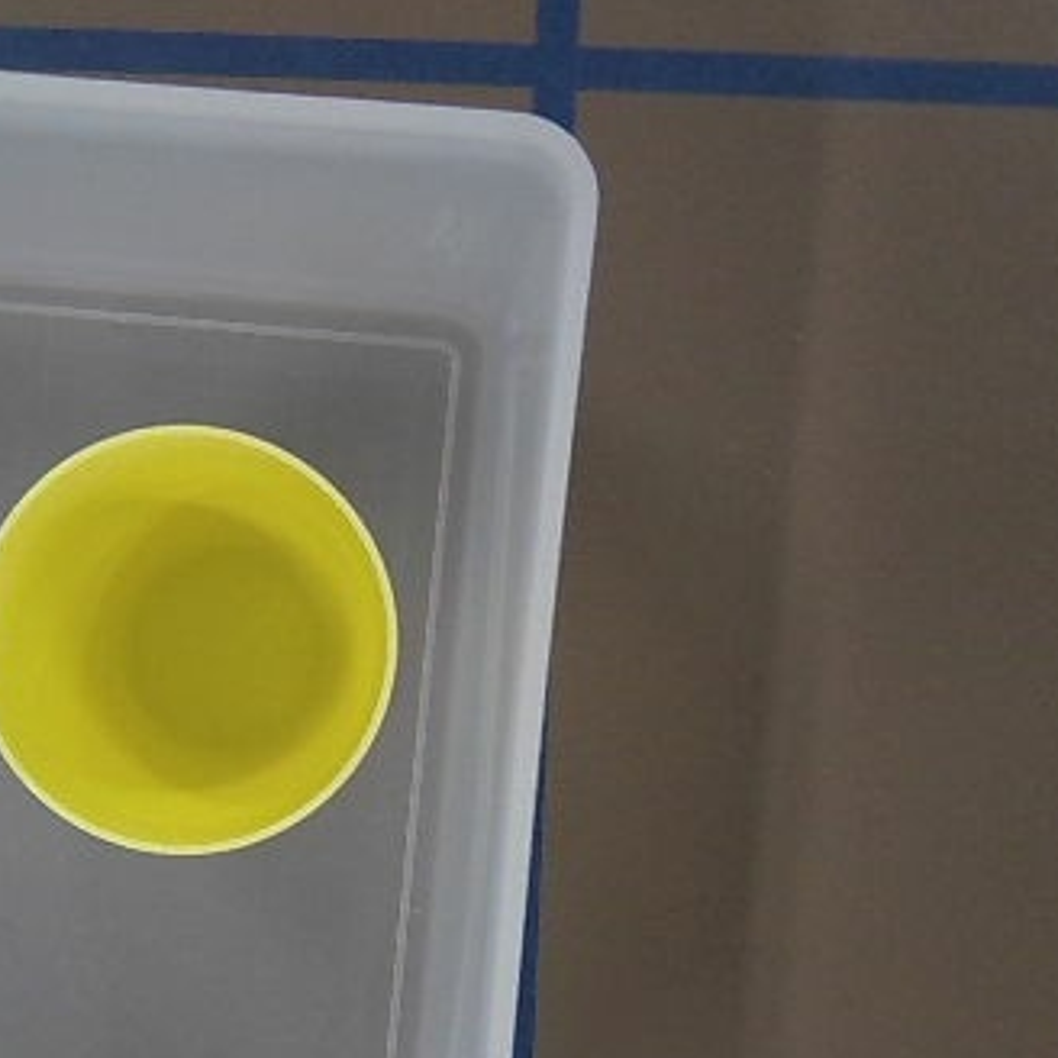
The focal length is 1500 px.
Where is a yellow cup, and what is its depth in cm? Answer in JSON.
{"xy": [185, 608], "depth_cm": 34.7}
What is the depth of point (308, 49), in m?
0.35
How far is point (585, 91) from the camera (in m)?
0.35
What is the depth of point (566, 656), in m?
0.35
